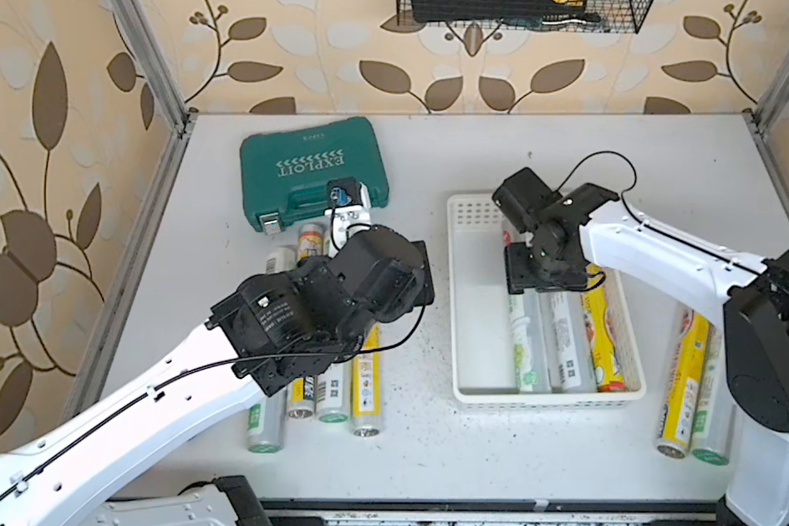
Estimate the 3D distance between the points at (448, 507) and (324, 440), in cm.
18.8
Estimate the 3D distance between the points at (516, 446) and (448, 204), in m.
0.37
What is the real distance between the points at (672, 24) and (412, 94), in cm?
49.9
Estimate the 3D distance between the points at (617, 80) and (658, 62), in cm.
8.2
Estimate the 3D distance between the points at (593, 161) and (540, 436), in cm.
38.6
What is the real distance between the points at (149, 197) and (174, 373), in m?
0.81
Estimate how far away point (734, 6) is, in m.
1.07
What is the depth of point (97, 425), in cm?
42.3
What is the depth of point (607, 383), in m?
0.86
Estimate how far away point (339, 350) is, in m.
0.49
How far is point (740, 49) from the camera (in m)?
1.14
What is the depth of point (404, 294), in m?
0.54
